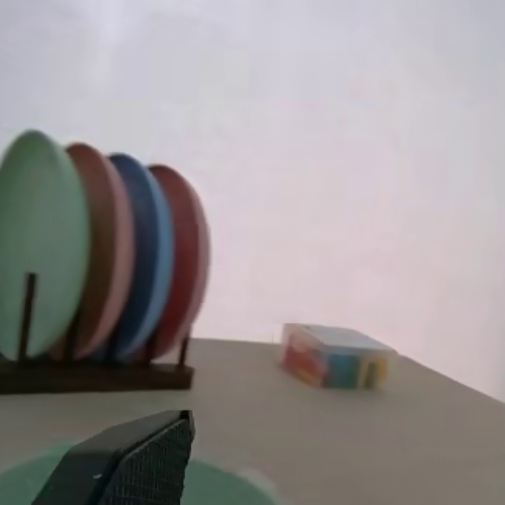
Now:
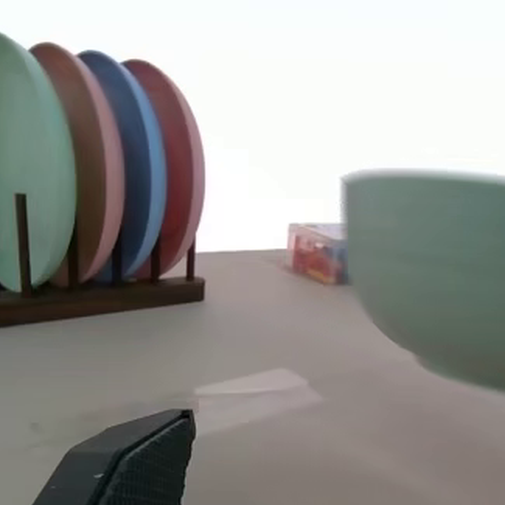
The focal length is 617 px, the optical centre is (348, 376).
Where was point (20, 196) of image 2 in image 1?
[31, 275]
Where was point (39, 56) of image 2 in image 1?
[72, 154]
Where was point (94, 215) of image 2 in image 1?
[98, 299]
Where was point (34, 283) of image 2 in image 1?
[30, 355]
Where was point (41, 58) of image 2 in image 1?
[74, 156]
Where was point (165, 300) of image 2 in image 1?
[153, 385]
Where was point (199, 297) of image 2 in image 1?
[186, 385]
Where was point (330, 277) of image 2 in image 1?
[317, 379]
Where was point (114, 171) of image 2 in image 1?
[123, 262]
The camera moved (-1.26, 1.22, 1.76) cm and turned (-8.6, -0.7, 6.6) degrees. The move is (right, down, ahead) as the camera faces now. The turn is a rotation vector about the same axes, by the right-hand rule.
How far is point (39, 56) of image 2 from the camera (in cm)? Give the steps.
In image 1: (72, 154)
Lens distortion: too large to triangulate
Depth by eye ≈ 46.7 cm
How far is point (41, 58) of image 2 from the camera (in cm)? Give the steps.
In image 1: (74, 156)
Lens distortion: too large to triangulate
Depth by eye ≈ 46.6 cm
